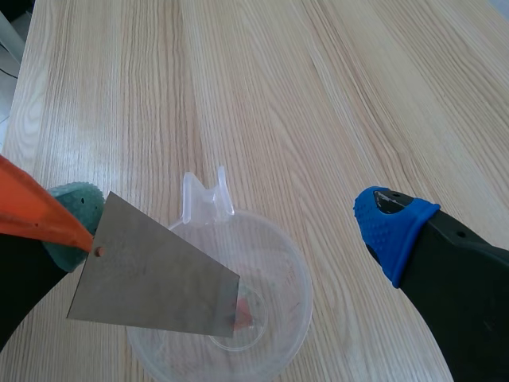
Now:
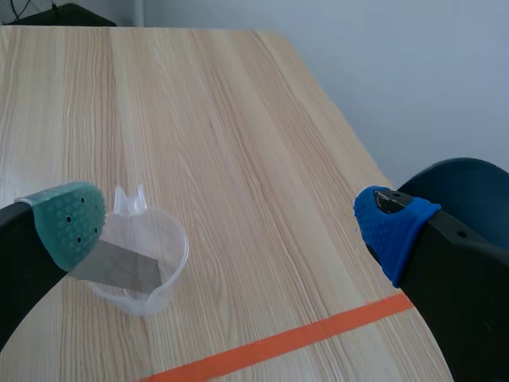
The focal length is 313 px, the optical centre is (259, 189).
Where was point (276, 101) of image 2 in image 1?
[406, 20]
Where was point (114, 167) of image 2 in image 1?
[186, 136]
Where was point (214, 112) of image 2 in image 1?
[315, 46]
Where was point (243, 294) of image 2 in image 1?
[386, 338]
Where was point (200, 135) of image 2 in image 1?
[298, 82]
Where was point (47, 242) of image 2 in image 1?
on the gripper
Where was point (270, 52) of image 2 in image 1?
out of view
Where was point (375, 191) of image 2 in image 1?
on the gripper
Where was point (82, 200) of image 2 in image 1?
on the gripper
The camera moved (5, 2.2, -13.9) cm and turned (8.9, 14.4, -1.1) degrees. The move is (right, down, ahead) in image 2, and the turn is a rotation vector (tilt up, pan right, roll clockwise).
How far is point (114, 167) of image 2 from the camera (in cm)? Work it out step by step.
Match in image 1: (186, 136)
Lens distortion: small
Corrected for the turn = (186, 136) rotated by (-8.9, -14.4, 1.1) degrees = (98, 180)
Disparity in x = 98 - 114 = -16 px
Pixels from centre = 98 - 259 = -161 px
Depth = (focal length * move right - pixels from centre * move ahead) / disparity = (313 * 5 - (-161) * (-13.9)) / (-16) = (1565 - 2237.9) / (-16) = -672.9 / (-16) = 42.1 cm
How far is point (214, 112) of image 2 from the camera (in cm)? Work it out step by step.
Match in image 1: (315, 46)
Lens distortion: small
Corrected for the turn = (315, 46) rotated by (-8.9, -14.4, 1.1) degrees = (237, 103)
Disparity in x = 237 - 214 = 23 px
Pixels from centre = 237 - 259 = -22 px
Depth = (focal length * move right - pixels from centre * move ahead) / disparity = (313 * 5 - (-22) * (-13.9)) / 23 = (1565 - 305.8) / 23 = 1259.2 / 23 = 54.7 cm
